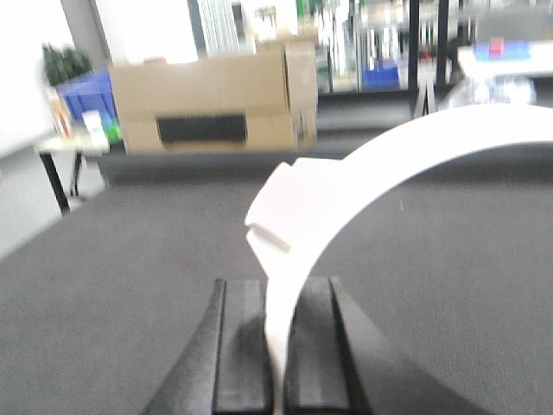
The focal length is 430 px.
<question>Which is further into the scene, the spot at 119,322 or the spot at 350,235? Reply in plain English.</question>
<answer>My answer is the spot at 350,235.</answer>
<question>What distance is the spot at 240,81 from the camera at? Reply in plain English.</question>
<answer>Maybe 94.7cm.</answer>
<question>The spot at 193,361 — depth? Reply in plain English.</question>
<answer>The spot at 193,361 sits about 8.0cm away.</answer>
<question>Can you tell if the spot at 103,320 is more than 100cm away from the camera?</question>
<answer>No</answer>
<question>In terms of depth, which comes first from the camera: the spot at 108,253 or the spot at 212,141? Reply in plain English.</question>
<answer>It looks like the spot at 108,253 is nearer.</answer>
